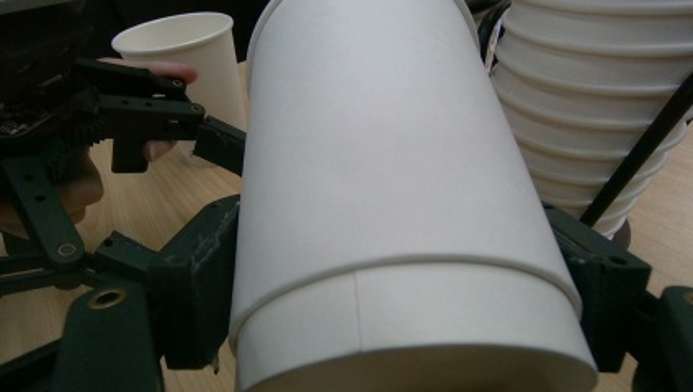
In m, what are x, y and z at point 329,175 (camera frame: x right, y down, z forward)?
(-0.003, -0.003, 0.061)

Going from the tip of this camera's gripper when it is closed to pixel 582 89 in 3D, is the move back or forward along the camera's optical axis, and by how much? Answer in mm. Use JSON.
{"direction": "forward", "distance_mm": 24}

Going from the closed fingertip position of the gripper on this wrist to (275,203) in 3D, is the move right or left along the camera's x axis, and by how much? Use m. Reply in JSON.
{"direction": "left", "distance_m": 0.022}

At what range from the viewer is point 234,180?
0.30 m

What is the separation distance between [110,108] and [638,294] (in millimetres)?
195

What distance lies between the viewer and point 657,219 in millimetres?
231

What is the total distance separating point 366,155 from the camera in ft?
0.20

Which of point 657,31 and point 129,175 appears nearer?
point 657,31

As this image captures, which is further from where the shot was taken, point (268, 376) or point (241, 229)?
point (241, 229)

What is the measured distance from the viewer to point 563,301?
0.06 meters

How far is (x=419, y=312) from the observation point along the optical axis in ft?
0.15

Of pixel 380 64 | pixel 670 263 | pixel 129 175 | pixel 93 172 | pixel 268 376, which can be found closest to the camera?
pixel 268 376

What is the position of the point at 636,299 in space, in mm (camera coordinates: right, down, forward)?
(53, 19, 64)

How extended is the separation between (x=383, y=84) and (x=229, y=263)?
49mm

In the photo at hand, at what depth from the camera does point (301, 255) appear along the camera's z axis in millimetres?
56

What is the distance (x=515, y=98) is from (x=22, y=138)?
0.20 meters

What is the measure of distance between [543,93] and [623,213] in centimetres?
8.5

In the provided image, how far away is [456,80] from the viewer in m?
0.07

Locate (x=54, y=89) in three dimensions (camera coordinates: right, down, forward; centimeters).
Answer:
(-11.9, -4.4, 14.4)

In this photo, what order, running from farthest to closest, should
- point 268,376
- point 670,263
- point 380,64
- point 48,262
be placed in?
point 670,263 > point 48,262 > point 380,64 > point 268,376

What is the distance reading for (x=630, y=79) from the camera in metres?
0.13

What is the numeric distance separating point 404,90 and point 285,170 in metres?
0.03

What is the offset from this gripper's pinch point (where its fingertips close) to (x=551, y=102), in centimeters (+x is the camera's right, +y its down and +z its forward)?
(7.8, -4.6, 3.6)

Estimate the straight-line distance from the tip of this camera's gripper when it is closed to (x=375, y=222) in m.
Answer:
0.06

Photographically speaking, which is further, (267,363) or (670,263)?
(670,263)

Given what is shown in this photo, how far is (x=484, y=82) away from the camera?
3.19 inches

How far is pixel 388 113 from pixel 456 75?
0.02 m
